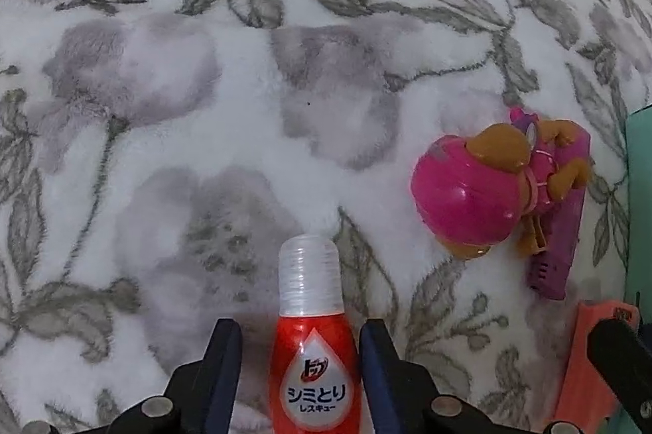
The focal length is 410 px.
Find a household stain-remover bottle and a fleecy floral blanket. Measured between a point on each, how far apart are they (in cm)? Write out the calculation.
Household stain-remover bottle: at (314, 371), depth ≈ 10.7 cm
Fleecy floral blanket: at (115, 32), depth ≈ 12.8 cm
Difference across the image ≈ 13.3 cm
Depth difference = 12.8 - 10.7 = 2.1 cm
Total distance = sqrt(difference across the image^2 + depth difference^2) = sqrt(13.3^2 + 2.1^2) = 13.5 cm
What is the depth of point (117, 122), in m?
0.13
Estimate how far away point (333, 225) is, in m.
0.14
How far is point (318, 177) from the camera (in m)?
0.14
